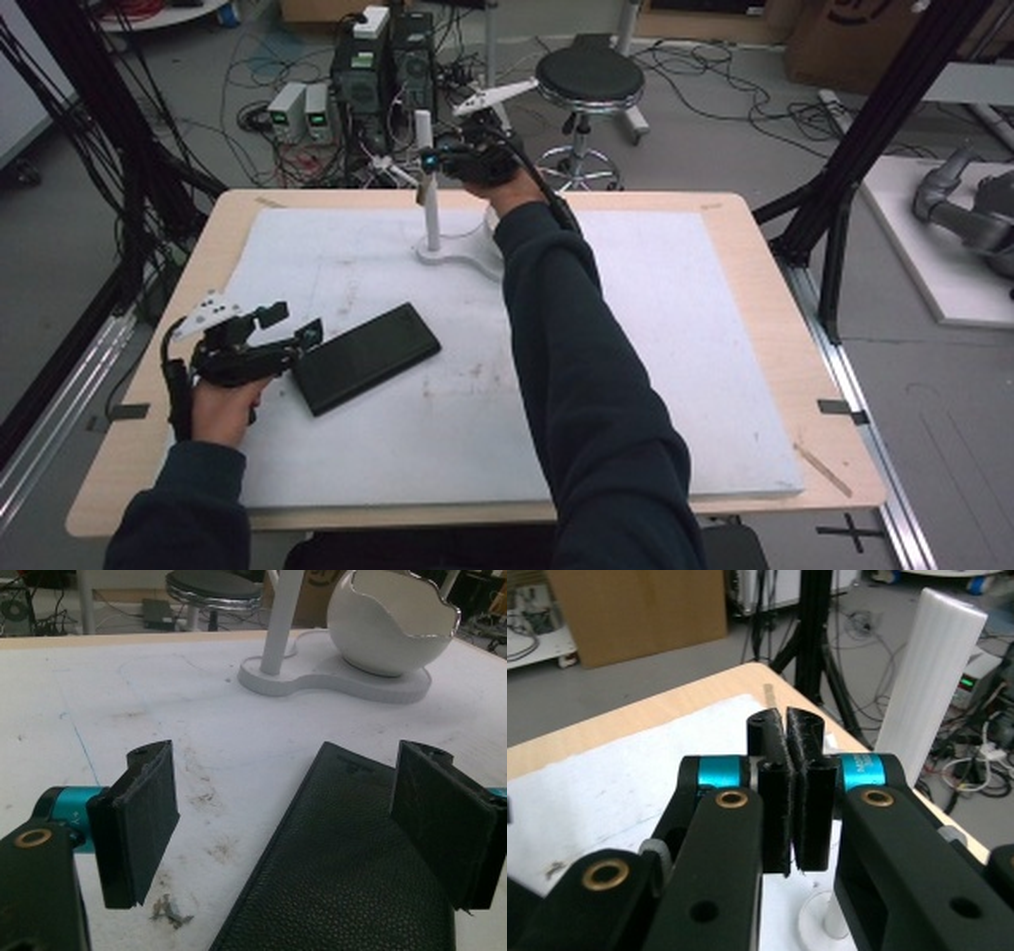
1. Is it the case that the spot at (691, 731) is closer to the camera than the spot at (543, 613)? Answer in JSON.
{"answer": true}
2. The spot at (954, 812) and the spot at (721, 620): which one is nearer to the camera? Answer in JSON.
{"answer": "spot at (954, 812)"}
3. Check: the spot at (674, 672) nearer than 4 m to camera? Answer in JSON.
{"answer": true}
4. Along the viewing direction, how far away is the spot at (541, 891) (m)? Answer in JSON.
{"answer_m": 0.32}
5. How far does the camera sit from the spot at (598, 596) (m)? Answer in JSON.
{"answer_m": 1.61}
